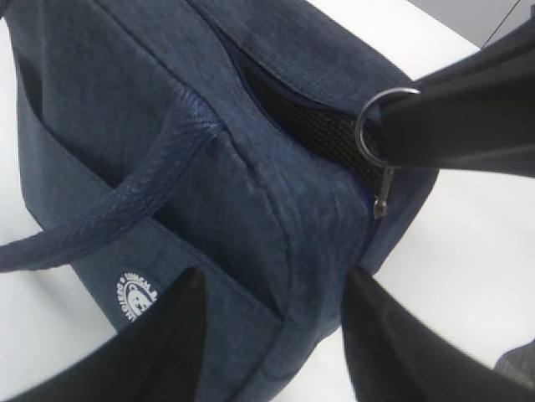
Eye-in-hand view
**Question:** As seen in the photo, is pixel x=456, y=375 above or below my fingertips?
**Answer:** Below

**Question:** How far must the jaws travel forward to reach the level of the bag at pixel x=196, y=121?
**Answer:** ~0.033 m

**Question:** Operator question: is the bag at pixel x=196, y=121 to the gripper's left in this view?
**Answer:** Yep

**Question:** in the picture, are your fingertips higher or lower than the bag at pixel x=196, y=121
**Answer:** Lower

